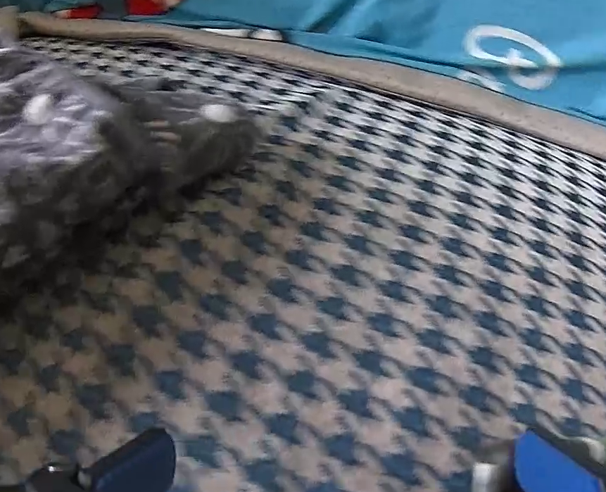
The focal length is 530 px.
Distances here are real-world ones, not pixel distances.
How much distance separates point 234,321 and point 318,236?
70mm

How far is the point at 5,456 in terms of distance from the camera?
16.3 cm

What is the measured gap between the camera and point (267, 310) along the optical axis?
0.233 meters

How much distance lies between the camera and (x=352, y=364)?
0.713 feet

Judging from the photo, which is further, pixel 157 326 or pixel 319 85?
pixel 319 85

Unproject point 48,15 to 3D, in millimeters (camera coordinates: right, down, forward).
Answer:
(-261, -241, 454)

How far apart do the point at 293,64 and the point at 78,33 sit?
0.209 meters

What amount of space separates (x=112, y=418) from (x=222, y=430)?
0.043 meters

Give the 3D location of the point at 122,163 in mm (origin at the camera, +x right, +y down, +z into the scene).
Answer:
(-83, -39, 232)

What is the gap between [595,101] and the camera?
1.252 ft

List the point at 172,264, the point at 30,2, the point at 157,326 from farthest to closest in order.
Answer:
the point at 30,2
the point at 172,264
the point at 157,326

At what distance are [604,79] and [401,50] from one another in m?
0.173

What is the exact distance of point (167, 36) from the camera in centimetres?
41.4

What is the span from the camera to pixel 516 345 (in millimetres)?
232

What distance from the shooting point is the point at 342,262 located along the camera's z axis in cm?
26.0

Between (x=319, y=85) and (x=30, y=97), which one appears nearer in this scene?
(x=30, y=97)

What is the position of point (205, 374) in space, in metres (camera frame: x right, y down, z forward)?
(-0.040, 0.051, 0.204)

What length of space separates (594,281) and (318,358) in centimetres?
17.0

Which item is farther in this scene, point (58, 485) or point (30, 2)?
point (30, 2)

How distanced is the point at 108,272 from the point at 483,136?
273 millimetres

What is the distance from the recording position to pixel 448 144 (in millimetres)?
348

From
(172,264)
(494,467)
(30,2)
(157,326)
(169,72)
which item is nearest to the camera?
(494,467)

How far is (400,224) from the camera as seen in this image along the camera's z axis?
0.935 ft
